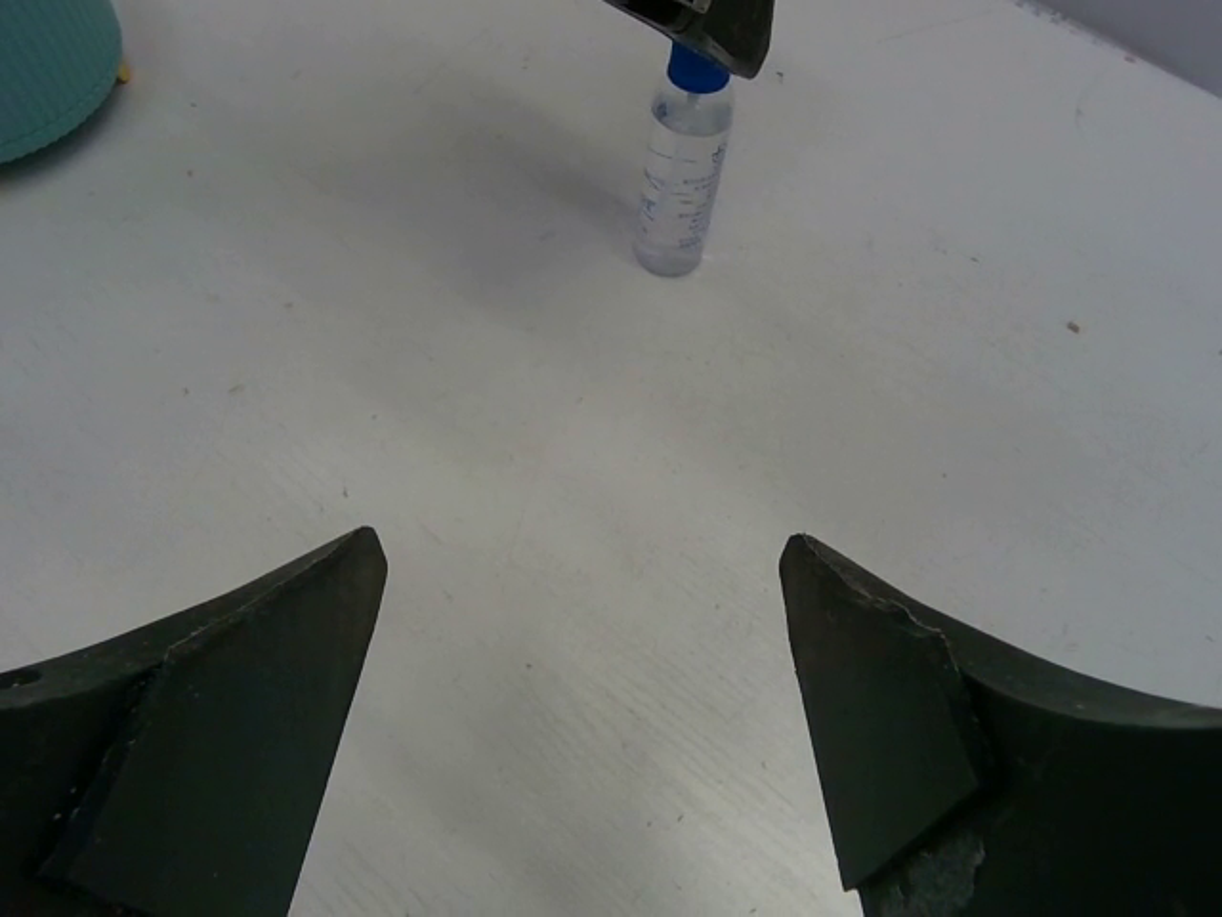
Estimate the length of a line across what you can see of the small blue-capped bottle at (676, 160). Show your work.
True size ≈ 3.0 cm
Edge pixels: (647, 155), (720, 169)
Size in the image = sqrt((720 - 647)^2 + (169 - 155)^2) = 74 px
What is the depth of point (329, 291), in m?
0.325
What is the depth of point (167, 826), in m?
0.079
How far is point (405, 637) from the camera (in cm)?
26.2
